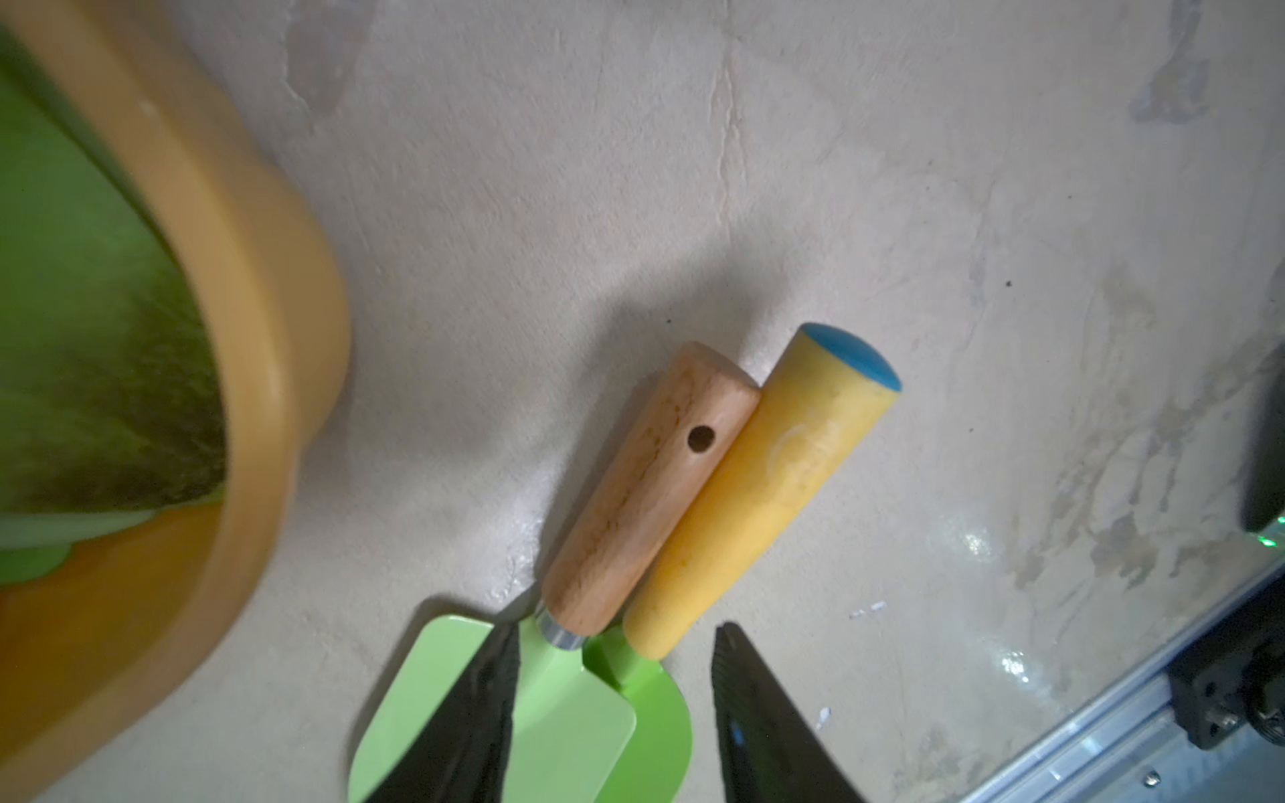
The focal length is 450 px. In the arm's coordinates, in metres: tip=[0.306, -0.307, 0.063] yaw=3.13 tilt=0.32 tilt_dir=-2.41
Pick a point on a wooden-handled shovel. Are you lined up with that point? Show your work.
Wooden-handled shovel: at (647, 480)
Going straight down, the gripper lands at: (612, 584)
Error right in the image ≈ 0.008 m
Error up in the image ≈ 0.027 m
Image right, in the arm's axes = (cos(yaw), sin(yaw)) = (cos(3.13), sin(3.13)) = (-1.000, 0.012)
Image up, in the arm's axes = (-sin(yaw), cos(yaw)) = (-0.012, -1.000)
Move = error right · image right + error up · image up = 0.008 · (-1.000, 0.012) + 0.027 · (-0.012, -1.000) = (-0.008, -0.027) m
New position = tip + move = (0.306, -0.307) + (-0.008, -0.027) = (0.298, -0.334) m
Length of the move = √((-0.008)² + (-0.027)²) = 0.028 m
Lined up (within 0.02 m)? 0.028 ≥ 0.02, so no
